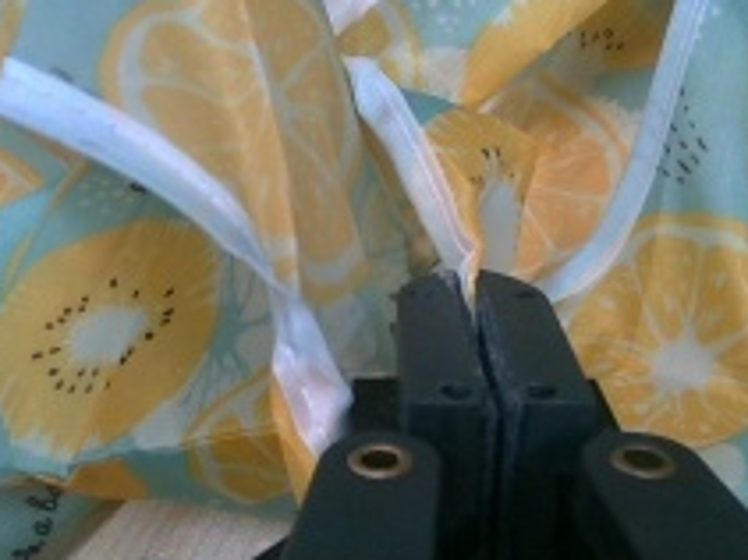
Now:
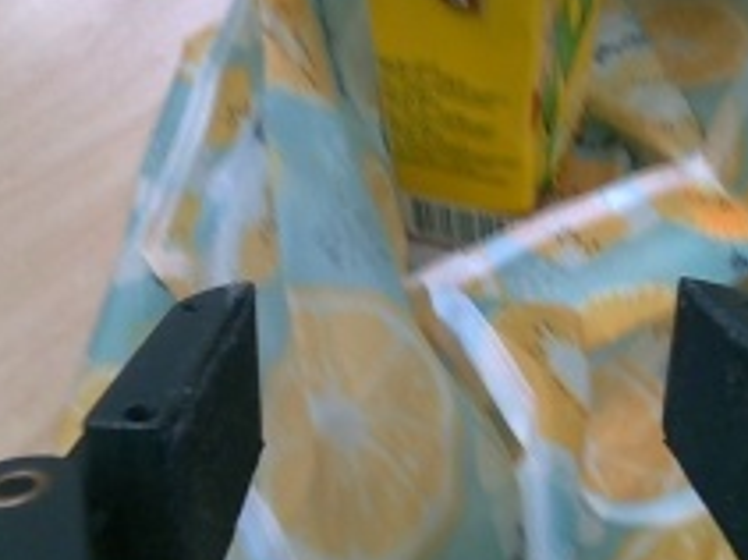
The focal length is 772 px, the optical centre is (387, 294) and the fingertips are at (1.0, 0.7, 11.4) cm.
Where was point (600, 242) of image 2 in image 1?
out of view
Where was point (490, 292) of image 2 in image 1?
[395, 26]
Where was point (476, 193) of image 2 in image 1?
out of view
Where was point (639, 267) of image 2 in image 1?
out of view
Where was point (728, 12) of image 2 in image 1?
out of view
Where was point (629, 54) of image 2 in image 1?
out of view
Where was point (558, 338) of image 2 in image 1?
[483, 59]
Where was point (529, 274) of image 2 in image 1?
out of view
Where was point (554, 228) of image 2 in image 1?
out of view
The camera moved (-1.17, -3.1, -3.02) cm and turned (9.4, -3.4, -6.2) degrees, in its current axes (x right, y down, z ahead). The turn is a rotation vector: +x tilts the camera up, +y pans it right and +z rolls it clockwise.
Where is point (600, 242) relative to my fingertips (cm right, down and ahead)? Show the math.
Same point in image 1: out of view, so can't triangulate
Estimated depth ≈ 19.5 cm
Right of the camera = (x − centre x) × depth / focal length = (600 − 387) × 19.5 / 772 = 5.4 cm
Down from the camera = (y − centre y) × depth / focal length = (242 − 294) × 19.5 / 772 = -1.3 cm
From the fingertips = (right, down, depth) − fingertips = (5.4, -1.3, 19.5) − (1.0, 0.7, 11.4) = (4.4, -2.0, 8.1) cm
Between the fingers? no
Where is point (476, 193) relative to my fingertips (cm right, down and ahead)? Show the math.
Same point in image 1: out of view, so can't triangulate
Estimated depth ≈ 21.0 cm
Right of the camera = (x − centre x) × depth / focal length = (476 − 387) × 21.0 / 772 = 2.4 cm
Down from the camera = (y − centre y) × depth / focal length = (193 − 294) × 21.0 / 772 = -2.7 cm
From the fingertips = (right, down, depth) − fingertips = (2.4, -2.7, 21.0) − (1.0, 0.7, 11.4) = (1.4, -3.4, 9.6) cm
Between the fingers? no
